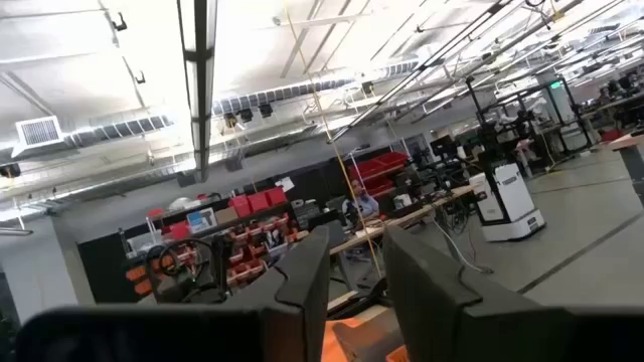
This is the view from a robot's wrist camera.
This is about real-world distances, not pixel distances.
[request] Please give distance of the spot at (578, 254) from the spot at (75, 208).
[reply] They're about 582.3 cm apart.
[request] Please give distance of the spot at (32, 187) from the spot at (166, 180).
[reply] They're about 149.2 cm apart.
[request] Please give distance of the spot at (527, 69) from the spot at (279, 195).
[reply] They're about 441.8 cm apart.
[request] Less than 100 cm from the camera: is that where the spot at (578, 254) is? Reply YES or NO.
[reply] NO.
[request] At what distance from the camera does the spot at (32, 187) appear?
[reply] Approximately 389.3 cm.
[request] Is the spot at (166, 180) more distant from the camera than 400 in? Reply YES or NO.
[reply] NO.
